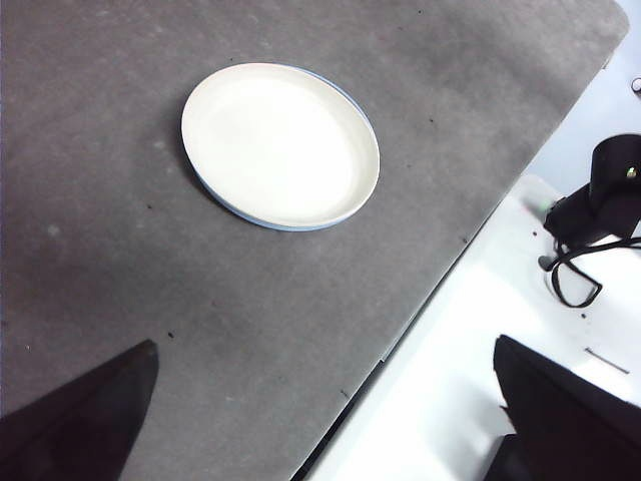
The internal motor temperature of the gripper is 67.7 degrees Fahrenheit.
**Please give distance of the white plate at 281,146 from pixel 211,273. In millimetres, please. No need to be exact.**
approximately 156 mm

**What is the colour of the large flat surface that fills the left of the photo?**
The surface is dark grey.

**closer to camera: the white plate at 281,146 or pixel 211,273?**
pixel 211,273

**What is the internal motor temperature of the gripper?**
67.7 degrees Fahrenheit.

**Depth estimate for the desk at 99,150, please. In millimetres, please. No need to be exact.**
approximately 433 mm

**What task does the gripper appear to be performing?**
Apparently reaching for a plate.

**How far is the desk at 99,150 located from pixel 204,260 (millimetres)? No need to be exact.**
approximately 146 mm

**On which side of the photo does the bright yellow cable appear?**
The right, but it is black.

